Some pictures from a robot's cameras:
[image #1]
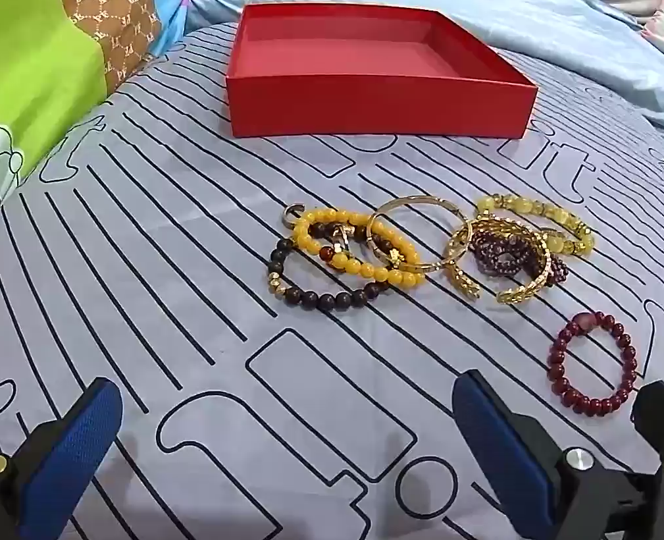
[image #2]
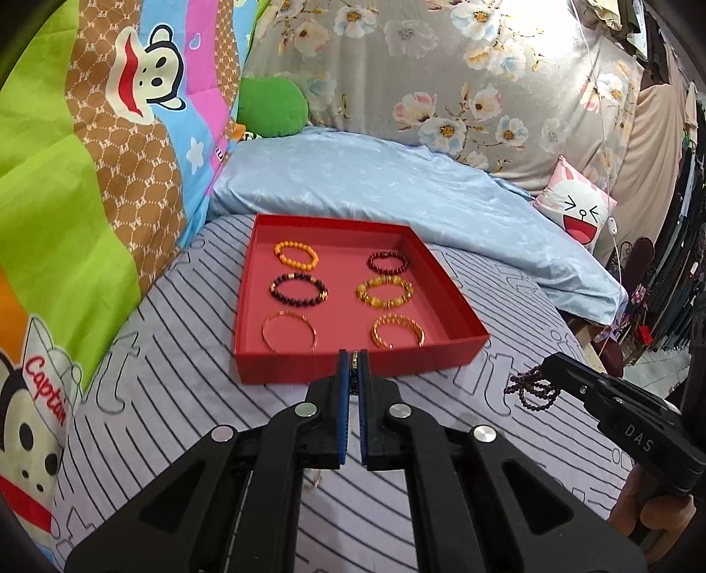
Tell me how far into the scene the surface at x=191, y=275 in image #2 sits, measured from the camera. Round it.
0.30m.
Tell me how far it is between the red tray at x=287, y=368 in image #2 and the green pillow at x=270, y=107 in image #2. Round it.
0.96m.
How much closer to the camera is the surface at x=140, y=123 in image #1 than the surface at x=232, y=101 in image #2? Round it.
0.19m.
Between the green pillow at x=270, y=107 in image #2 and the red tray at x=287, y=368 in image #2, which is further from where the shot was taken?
The green pillow.
